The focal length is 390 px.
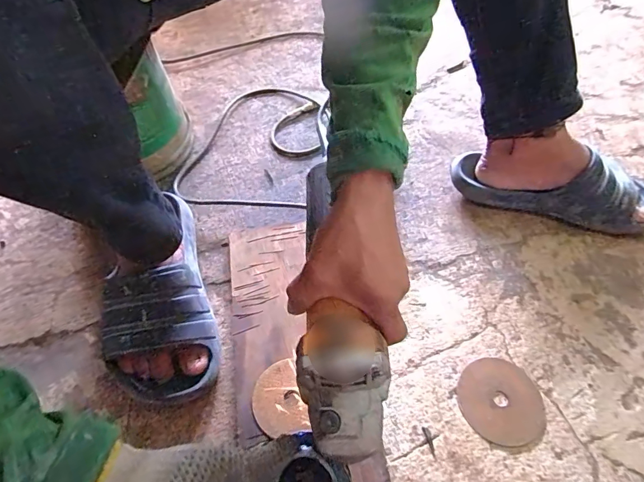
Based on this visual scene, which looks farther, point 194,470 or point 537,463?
point 537,463

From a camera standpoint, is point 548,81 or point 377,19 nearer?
point 377,19

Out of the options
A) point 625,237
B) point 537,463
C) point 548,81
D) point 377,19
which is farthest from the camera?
point 625,237

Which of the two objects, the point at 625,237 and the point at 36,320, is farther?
the point at 625,237

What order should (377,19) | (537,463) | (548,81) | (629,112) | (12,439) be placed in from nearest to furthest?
(12,439) → (377,19) → (537,463) → (548,81) → (629,112)

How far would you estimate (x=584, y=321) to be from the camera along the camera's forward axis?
1.530 ft

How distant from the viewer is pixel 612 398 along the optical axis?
41.4 centimetres

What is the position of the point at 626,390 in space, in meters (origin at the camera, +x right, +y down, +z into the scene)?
(0.323, 0.159, 0.418)

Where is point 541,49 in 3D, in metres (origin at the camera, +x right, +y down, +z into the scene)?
(0.242, -0.212, 0.435)

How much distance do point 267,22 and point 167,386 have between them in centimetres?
78.2

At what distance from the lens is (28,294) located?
489 millimetres

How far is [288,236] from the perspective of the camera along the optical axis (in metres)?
0.517

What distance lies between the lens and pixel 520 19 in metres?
0.428

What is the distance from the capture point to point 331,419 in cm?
28.8

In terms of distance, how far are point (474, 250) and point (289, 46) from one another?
1.865 ft

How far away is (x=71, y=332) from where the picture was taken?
0.462 m

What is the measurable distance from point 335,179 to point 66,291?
391 millimetres

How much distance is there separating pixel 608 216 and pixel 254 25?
2.501 feet

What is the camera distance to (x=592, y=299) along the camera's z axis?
0.481 m

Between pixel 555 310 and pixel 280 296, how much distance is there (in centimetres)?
33.1

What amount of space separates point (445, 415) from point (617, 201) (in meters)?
0.356

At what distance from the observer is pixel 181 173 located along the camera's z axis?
1.973 feet

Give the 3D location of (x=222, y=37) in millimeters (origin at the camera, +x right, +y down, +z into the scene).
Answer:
(-213, -436, 843)
